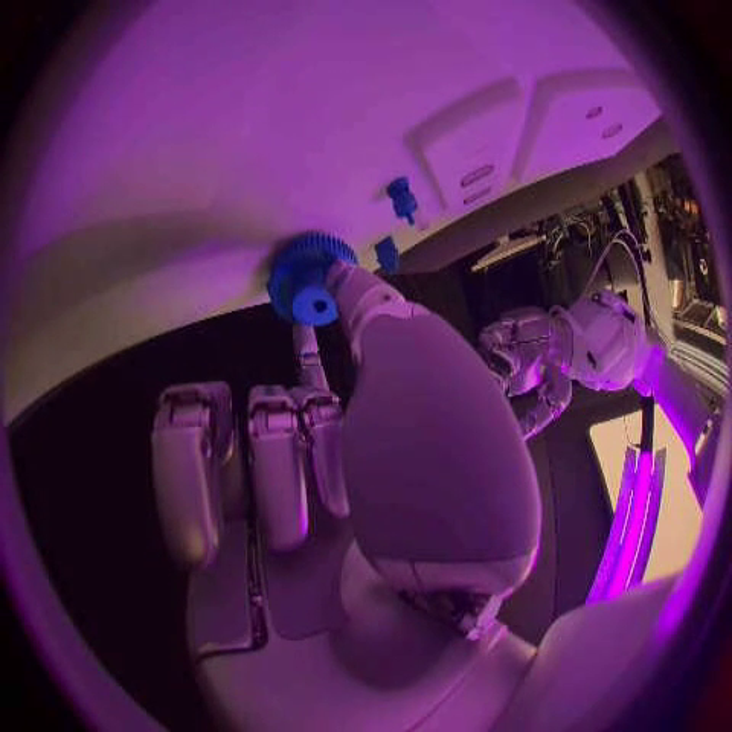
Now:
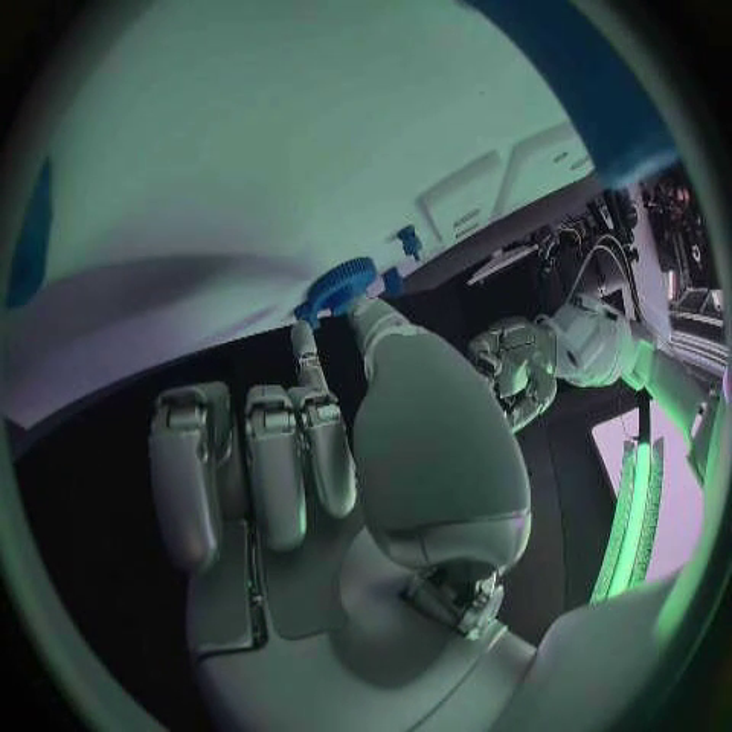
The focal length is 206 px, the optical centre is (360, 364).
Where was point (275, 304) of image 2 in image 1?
[238, 277]
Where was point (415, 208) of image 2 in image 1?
[407, 150]
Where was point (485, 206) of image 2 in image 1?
[501, 165]
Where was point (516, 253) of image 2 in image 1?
[522, 243]
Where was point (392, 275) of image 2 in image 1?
[386, 247]
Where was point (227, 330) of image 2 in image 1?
[187, 308]
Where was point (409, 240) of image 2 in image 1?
[402, 196]
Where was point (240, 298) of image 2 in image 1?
[187, 270]
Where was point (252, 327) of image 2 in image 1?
[217, 304]
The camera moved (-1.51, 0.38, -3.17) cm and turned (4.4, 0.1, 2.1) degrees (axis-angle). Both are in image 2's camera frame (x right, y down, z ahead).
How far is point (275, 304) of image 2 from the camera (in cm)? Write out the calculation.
Same point in image 1: (238, 277)
Lens distortion: too large to triangulate
Depth by eye ≈ 15.3 cm
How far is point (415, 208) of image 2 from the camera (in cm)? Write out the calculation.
Same point in image 1: (407, 150)
Lens distortion: too large to triangulate
Depth by eye ≈ 11.4 cm
